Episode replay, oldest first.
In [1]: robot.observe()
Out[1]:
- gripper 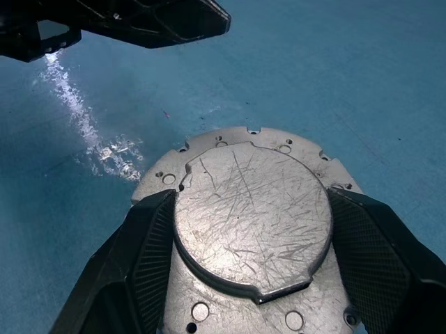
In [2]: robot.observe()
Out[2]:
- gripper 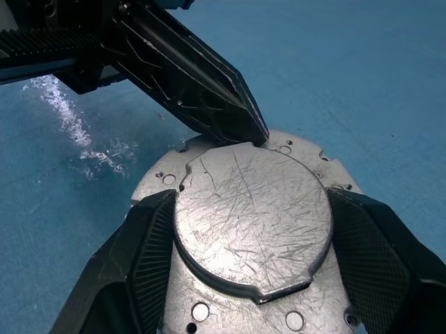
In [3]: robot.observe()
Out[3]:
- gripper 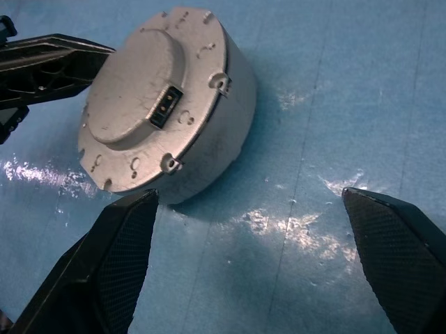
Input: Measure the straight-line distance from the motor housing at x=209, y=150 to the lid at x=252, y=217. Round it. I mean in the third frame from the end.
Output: Just about 3 centimeters.
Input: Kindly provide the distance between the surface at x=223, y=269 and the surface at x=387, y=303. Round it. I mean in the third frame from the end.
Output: Around 4 centimeters.
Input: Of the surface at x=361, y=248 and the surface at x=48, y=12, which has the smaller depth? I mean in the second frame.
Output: The surface at x=361, y=248 sits closer.
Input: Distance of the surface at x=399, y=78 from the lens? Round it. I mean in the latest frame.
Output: 12 centimeters.
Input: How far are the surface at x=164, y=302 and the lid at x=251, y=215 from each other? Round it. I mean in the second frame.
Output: roughly 4 centimeters
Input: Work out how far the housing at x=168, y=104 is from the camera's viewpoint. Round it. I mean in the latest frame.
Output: It's about 11 centimeters away.
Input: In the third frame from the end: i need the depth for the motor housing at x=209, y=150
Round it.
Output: 11 centimeters.
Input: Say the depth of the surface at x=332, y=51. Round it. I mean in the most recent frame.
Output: Somewhere near 14 centimeters.
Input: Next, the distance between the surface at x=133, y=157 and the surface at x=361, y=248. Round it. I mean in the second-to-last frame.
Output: It's about 14 centimeters.
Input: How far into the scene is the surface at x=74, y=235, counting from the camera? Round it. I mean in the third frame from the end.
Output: Depth: 14 centimeters.
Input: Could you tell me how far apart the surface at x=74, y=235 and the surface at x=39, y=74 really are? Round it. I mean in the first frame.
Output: I get 15 centimeters.
